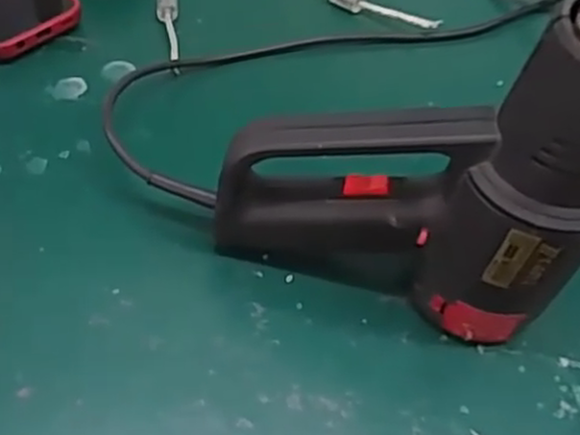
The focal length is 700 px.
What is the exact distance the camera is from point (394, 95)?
502 millimetres

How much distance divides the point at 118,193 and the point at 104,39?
0.491 feet

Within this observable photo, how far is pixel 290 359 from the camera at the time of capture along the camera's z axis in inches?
14.97

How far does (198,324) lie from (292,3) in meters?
0.290

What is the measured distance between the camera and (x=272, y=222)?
0.383 metres

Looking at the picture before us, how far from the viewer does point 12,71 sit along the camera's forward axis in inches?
19.06

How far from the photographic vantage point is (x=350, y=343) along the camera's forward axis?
15.42 inches

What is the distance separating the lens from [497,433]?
1.221 feet

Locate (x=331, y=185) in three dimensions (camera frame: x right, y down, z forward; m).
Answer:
(0.019, -0.017, 0.378)

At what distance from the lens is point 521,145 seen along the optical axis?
31.2 cm

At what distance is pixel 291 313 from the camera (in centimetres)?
39.7

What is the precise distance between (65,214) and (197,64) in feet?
0.512

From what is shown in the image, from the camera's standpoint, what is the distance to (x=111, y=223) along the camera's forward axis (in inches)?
16.48

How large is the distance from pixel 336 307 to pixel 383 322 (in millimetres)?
26

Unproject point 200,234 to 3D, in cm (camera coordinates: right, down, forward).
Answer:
(-5.6, 1.1, 42.5)

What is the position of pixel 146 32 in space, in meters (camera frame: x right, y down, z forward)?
(-0.111, -0.142, 0.526)
